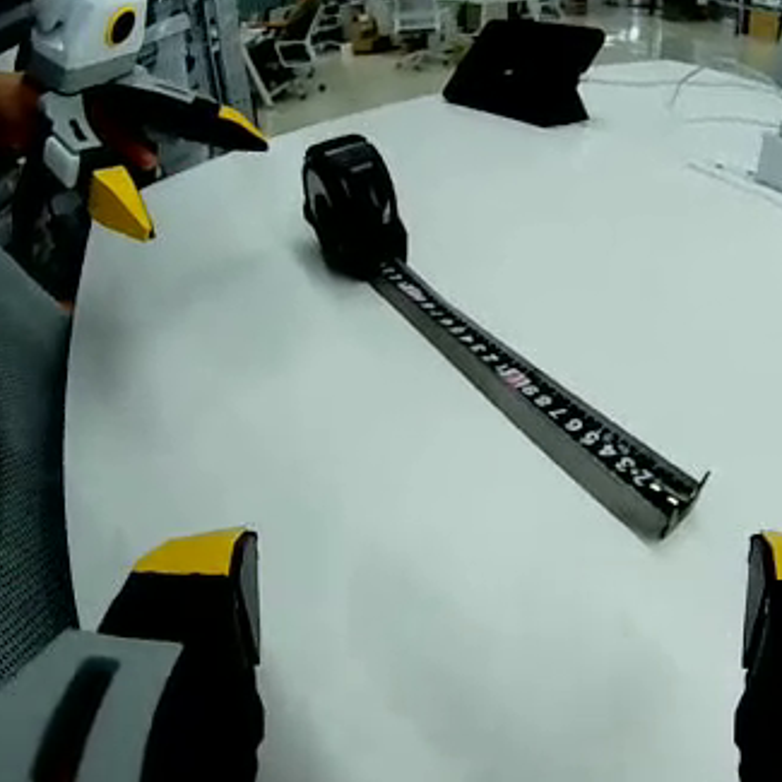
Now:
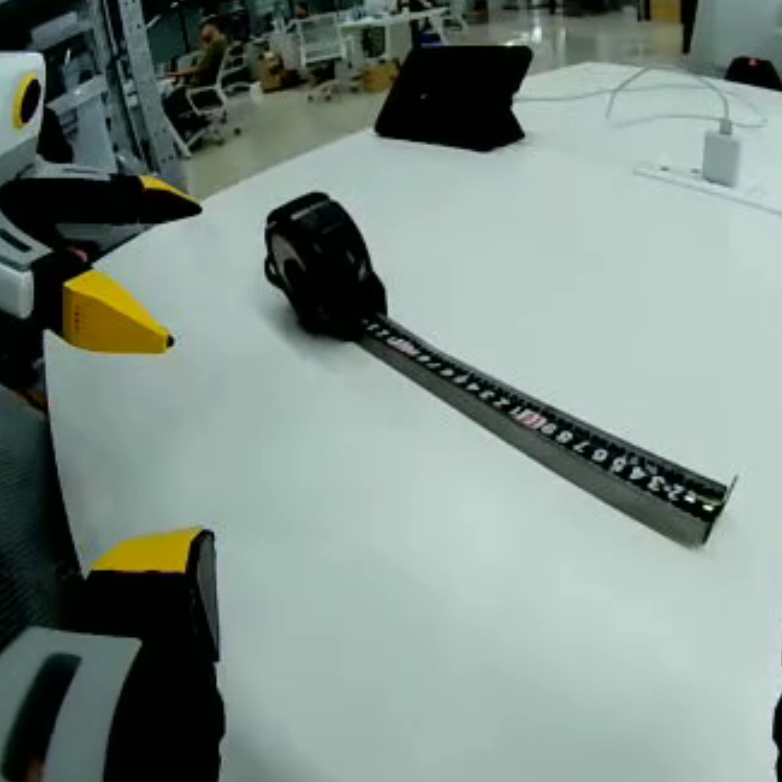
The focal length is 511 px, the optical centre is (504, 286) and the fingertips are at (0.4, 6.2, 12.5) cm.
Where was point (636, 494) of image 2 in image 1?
[602, 473]
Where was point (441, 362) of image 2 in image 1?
[444, 311]
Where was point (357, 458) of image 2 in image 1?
[341, 390]
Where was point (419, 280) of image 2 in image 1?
[449, 238]
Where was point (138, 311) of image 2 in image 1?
[138, 205]
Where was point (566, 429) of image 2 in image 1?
[547, 393]
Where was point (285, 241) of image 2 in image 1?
[317, 177]
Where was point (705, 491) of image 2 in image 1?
[673, 482]
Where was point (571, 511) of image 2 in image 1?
[538, 483]
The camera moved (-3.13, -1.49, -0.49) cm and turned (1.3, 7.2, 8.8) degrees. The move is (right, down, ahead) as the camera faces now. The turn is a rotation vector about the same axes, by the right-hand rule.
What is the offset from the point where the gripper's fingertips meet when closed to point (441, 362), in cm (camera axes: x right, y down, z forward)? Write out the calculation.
In image 1: (444, 311)
Lens distortion: small
Without the rotation = (444, 311) rotated by (-1.3, -7.2, -8.8) degrees = (383, 337)
Parallax in x = 383 − 441 = -58 px
Pixels from centre = 383 − 504 = -121 px
Depth = (focal length × move right − pixels from centre × move ahead) ÷ parallax = (511 × (-3.13) − (-121) × (-0.49)) ÷ (-58) = (-1599.43 − 59.29) ÷ (-58) = -1658.72 ÷ (-58) = 28.6 cm
Right of the camera = (x − centre x) × depth ÷ focal length = (441 − 504) × 28.6 ÷ 511 = -3.5 cm
Down from the camera = (y − centre y) × depth ÷ focal length = (362 − 286) × 28.6 ÷ 511 = 4.3 cm
Offset = (right, down, depth) − fingertips = (-3.5, 4.3, 28.6) − (0.4, 6.2, 12.5) = (-3.9, -1.9, 16.1) cm
Would closing now pinch that exact spot? no
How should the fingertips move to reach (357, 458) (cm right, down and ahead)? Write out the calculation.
In image 1: (341, 390)
Lens distortion: large, but it has little effect on this depth
Without the rotation = (341, 390) rotated by (-1.3, -7.2, -8.8) degrees = (286, 438)
Parallax in x = 286 − 357 = -71 px
Pixels from centre = 286 − 504 = -218 px
Depth = (focal length × move right − pixels from centre × move ahead) ÷ parallax = (511 × (-3.13) − (-218) × (-0.49)) ÷ (-71) = (-1599.43 − 106.82) ÷ (-71) = -1706.25 ÷ (-71) = 24.0 cm
Right of the camera ≈ -7.4 cm
Down from the camera ≈ 8.7 cm
Offset = (right, down, depth) − fingertips = (-7.4, 8.7, 24.0) − (0.4, 6.2, 12.5) = (-7.8, 2.5, 11.5) cm
Would closing now pinch that exact spot? no
